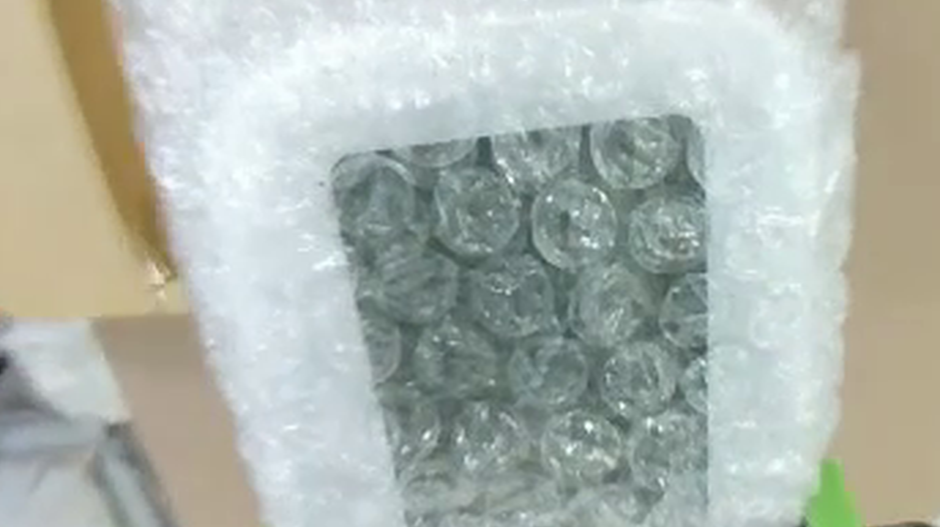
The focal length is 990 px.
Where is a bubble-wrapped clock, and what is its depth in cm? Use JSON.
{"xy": [504, 159], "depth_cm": 10.1}
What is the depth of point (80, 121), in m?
0.361
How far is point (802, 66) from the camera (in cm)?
10.1
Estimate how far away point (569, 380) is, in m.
0.112
